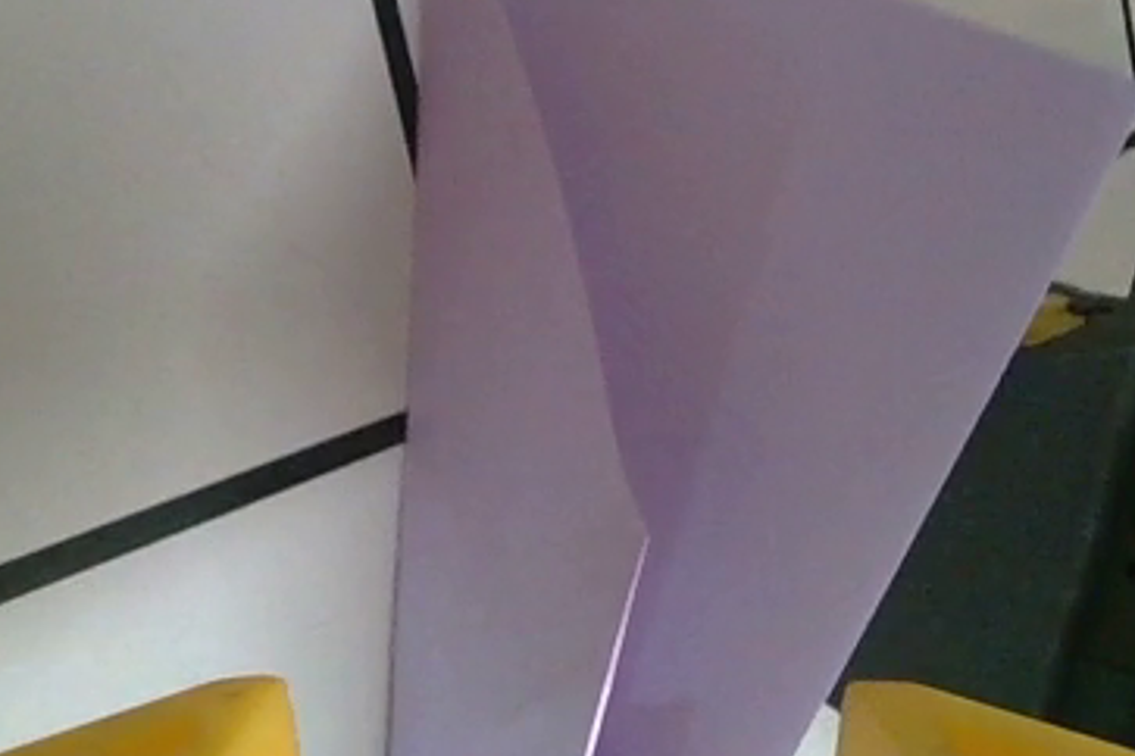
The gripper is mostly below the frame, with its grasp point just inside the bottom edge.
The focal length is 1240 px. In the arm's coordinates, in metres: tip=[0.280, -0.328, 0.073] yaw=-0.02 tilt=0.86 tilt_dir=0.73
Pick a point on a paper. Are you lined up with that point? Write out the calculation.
Paper: at (748, 204)
Where the gripper would land if lowered vertically: (206, 625)
Offset right in the picture ≈ 0.041 m
Offset up in the picture ≈ 0.048 m
Picture right, in the arm's axes = (cos(yaw), sin(yaw)) = (cos(-0.02), sin(-0.02)) = (1.000, -0.020)
Picture up, in the arm's axes = (-sin(yaw), cos(yaw)) = (0.020, 1.000)
Move = offset right × picture right + offset up × picture up = 0.041 × (1.000, -0.020) + 0.048 × (0.020, 1.000) = (0.042, 0.047) m
Target = tip + move = (0.280, -0.328) + (0.042, 0.047) = (0.322, -0.281) m
Distance to move = √(0.042² + 0.047²) = 0.063 m
Lined up (within 0.02 m)? 0.063 ≥ 0.02, so no
